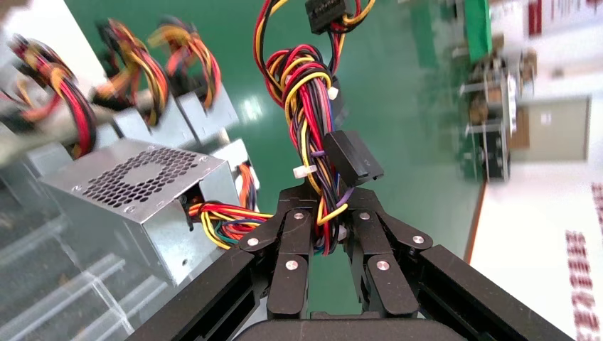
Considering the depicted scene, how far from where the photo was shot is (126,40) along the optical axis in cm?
37.5

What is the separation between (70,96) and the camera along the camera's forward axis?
31.4 cm

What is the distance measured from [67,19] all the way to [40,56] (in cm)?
5.8

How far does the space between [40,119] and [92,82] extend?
0.243 feet

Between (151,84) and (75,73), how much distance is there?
3.26 inches

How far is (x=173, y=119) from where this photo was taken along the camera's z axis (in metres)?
0.398

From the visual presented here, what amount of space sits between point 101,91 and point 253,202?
0.242 m

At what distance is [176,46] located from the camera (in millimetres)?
441

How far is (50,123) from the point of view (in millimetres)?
331

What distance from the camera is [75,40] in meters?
0.356

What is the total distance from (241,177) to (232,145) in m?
0.050

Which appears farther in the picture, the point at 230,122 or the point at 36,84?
the point at 230,122

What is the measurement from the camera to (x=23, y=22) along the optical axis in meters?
0.318

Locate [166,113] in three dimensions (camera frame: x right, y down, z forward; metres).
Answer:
(-0.173, -0.077, 0.392)

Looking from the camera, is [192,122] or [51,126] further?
[192,122]

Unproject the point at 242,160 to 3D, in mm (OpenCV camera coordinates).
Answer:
(-95, -21, 480)

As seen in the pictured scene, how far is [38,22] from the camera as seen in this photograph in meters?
0.328

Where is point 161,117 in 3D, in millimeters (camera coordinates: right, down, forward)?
(-176, -70, 383)

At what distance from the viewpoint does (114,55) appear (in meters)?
0.383

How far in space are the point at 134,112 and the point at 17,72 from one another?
108 mm
